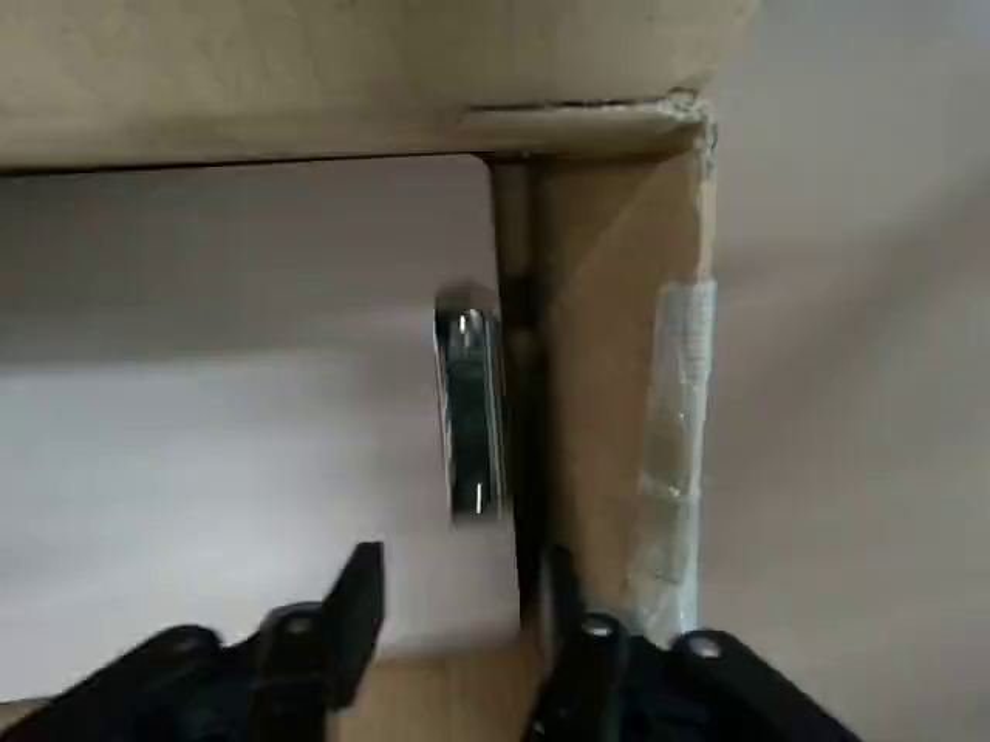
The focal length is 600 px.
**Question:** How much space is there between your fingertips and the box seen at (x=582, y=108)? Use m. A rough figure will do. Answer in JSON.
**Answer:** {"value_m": 0.12}

